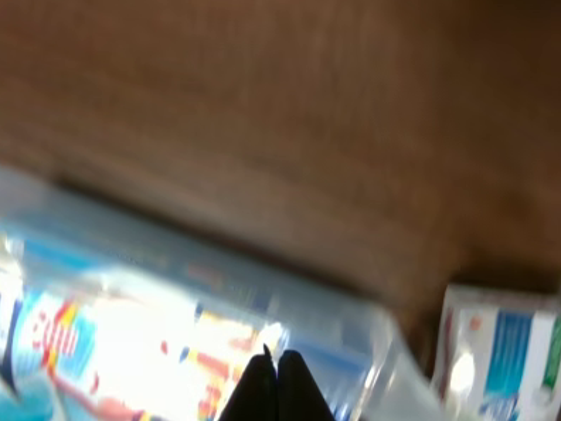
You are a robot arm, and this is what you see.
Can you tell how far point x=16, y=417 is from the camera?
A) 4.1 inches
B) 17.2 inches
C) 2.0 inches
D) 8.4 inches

D)

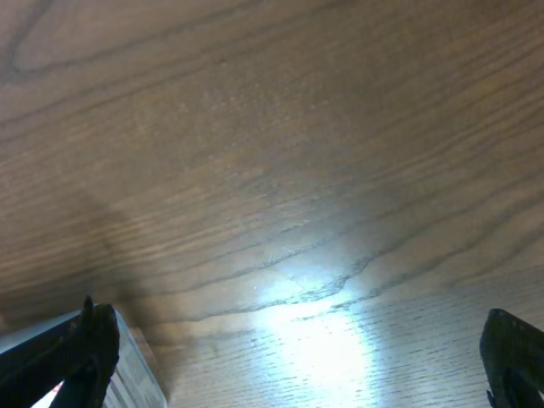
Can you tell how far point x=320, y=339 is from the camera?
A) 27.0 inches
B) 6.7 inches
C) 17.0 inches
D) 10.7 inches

D)

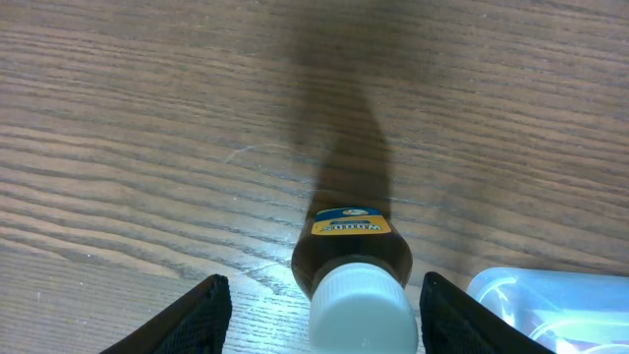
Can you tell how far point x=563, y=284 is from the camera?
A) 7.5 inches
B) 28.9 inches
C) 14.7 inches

A)

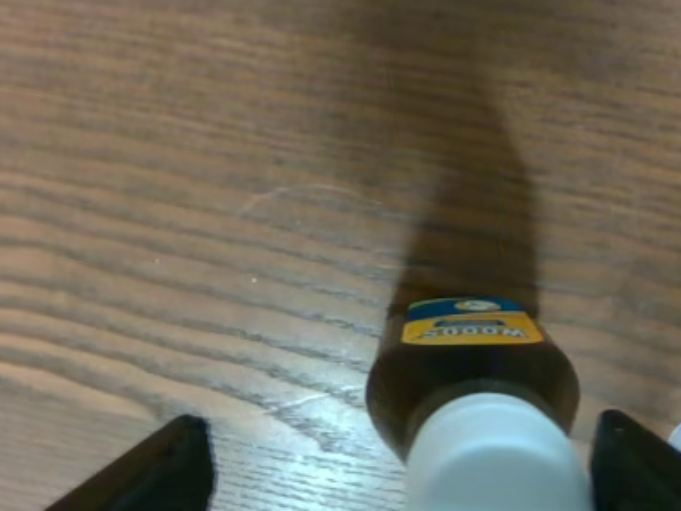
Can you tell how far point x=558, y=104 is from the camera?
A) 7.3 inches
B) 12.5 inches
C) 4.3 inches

A)

